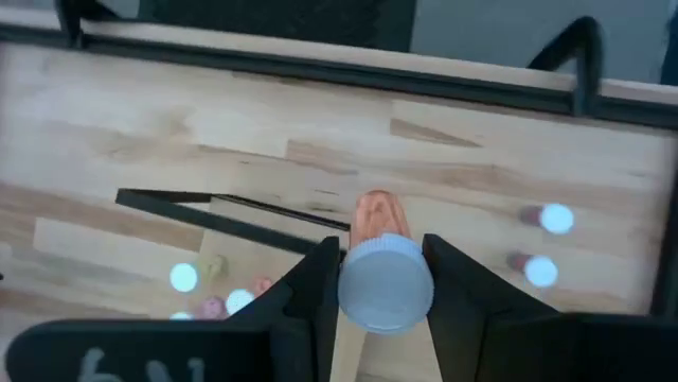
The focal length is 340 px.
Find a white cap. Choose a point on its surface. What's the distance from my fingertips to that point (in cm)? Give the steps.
Where the fingertips would meet: pixel (369, 249), depth ≈ 10.9 cm
White cap: pixel (385, 277), depth ≈ 9.2 cm
Forward = object depth − fingertip depth = 9.2 − 10.9 = -1.7 cm
Right of the fingertips ≈ 0.3 cm
Down from the fingertips ≈ 0.5 cm
Distance = √(forward² + right² + down²) = √((-1.7)² + 0.3² + 0.5²) = 1.8 cm
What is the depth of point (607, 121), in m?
0.360
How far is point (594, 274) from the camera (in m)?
0.358
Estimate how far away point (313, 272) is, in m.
0.077
